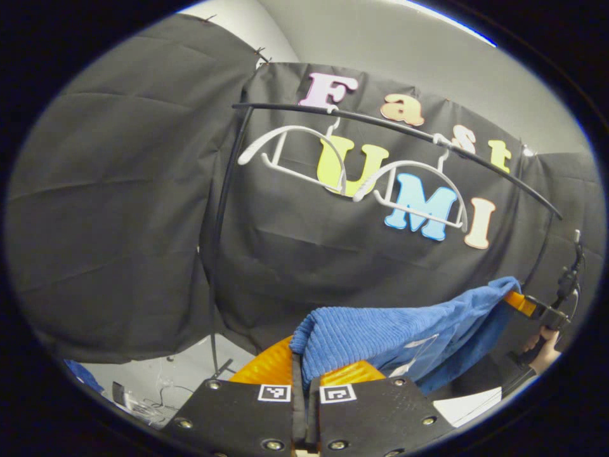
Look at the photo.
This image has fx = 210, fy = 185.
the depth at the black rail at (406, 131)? Roughly 34.9 centimetres from the viewpoint.
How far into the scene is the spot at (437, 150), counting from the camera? Approximately 90.4 centimetres.
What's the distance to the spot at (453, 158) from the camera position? 89.2 centimetres.
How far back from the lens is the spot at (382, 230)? The depth is 97.4 centimetres.
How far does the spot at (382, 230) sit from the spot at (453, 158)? Looks like 68.9 centimetres.
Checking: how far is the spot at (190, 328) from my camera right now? The spot at (190, 328) sits about 101.5 centimetres away.
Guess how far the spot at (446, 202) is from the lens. I'd estimate 94.3 centimetres.
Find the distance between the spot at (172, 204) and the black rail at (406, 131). It's about 99.2 centimetres.
